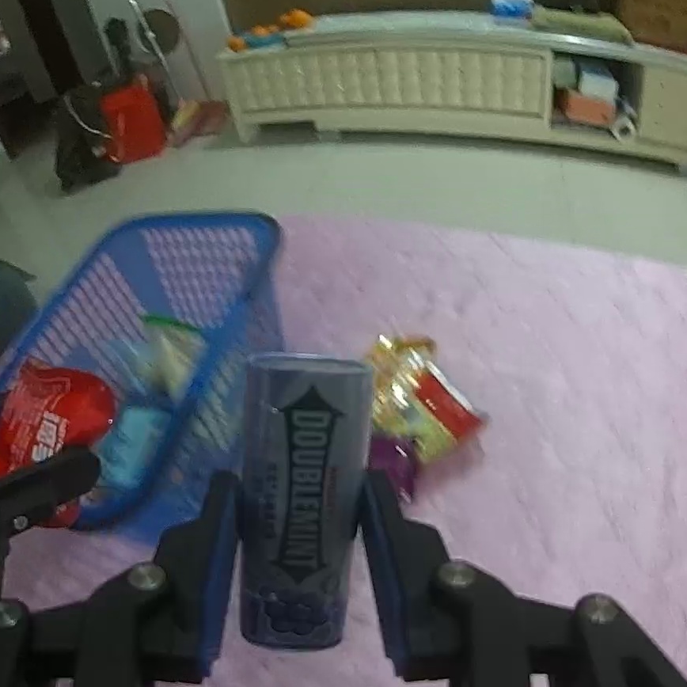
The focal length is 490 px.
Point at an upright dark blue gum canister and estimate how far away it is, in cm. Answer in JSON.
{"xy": [301, 495], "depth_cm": 10.6}
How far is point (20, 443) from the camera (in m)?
0.160
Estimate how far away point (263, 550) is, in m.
0.107
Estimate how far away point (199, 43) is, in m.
1.691
